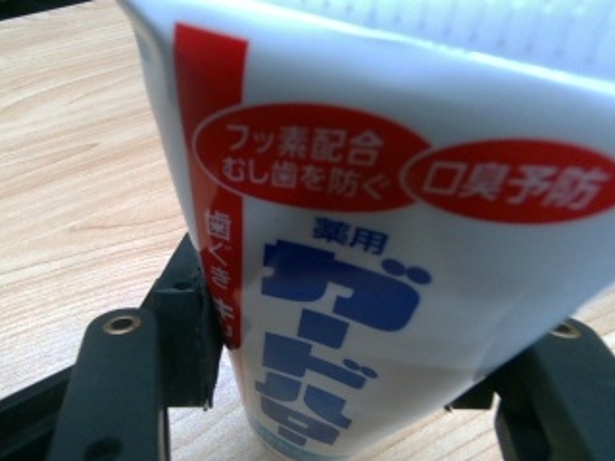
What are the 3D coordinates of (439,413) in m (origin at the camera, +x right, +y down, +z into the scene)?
(0.050, 0.070, 0.163)

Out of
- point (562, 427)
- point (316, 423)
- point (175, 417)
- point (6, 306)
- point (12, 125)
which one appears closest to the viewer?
point (562, 427)

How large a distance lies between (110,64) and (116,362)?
283mm

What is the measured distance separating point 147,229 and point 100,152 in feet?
0.216

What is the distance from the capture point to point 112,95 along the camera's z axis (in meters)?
0.262

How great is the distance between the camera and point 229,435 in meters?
0.152

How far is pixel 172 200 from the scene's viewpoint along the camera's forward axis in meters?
0.214

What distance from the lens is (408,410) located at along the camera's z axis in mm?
78

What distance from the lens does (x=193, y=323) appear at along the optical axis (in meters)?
0.073

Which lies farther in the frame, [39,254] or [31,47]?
[31,47]

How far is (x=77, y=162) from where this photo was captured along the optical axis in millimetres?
226

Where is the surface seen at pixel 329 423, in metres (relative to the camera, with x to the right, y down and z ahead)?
(0.004, 0.041, 0.088)

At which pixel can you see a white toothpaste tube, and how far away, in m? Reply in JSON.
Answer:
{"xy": [404, 239], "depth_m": 0.045}

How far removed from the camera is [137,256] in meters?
0.193

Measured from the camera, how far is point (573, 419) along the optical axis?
54 millimetres

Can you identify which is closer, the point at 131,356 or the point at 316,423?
the point at 131,356

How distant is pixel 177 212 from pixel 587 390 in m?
0.186

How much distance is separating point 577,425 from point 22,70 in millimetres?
347
